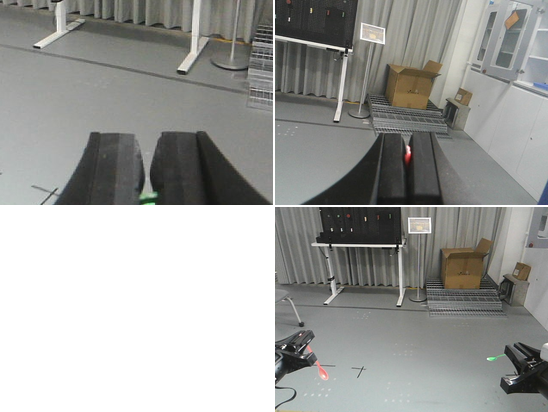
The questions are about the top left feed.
Prompt: the depth at the surface at (175,94)? Tell me briefly.
Response: The surface at (175,94) sits about 2.38m away.

Prompt: Which is the more faraway one, the surface at (182,62) or the surface at (51,26)? Tell me briefly.
Response: The surface at (51,26) lies farther out.

Prompt: At what distance from the camera does the surface at (73,127) appear? Tell me briefly.
Response: Estimated at 2.05m.

Prompt: For this image, determine the depth of the surface at (254,116). Tell me briefly.
Response: About 2.18m.

Prompt: Check whether the distance from the camera to the surface at (7,85) is below 4.6m. Yes or no?
Response: Yes

Prompt: Depth to the surface at (82,9), please. Tell me briefly.
Response: Maybe 3.49m.

